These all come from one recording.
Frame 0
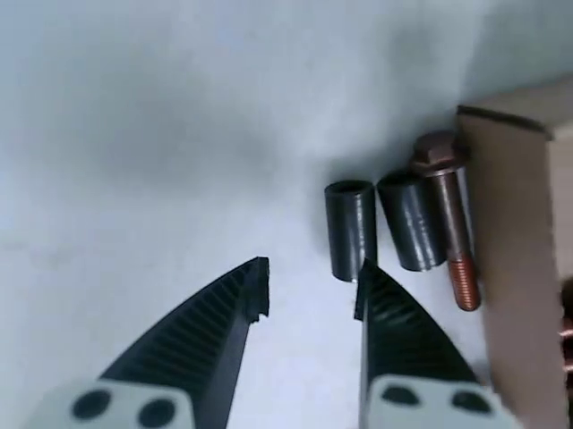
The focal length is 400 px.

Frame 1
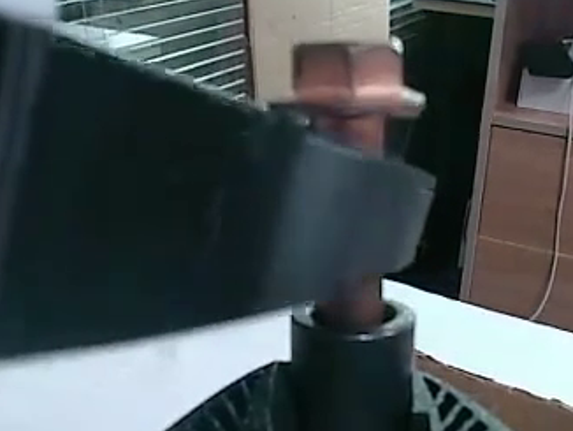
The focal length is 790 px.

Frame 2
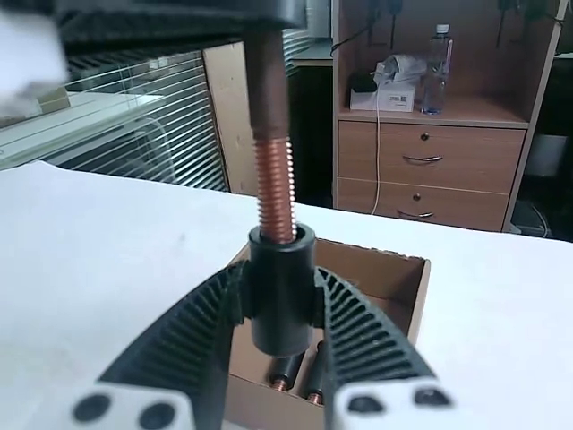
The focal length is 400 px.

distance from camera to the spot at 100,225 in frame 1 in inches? Its depth is about 3 inches.
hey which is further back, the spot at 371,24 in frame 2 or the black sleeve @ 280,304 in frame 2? The more distant is the spot at 371,24 in frame 2.
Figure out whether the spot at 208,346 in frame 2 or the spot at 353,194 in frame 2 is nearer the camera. It's the spot at 208,346 in frame 2.
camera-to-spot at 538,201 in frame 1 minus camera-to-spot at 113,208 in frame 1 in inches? About 57 inches further away.
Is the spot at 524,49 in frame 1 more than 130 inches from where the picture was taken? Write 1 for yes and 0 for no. 0
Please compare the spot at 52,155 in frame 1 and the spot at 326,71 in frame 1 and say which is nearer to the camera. It looks like the spot at 52,155 in frame 1 is nearer.
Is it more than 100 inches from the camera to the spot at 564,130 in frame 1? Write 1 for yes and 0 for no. 0
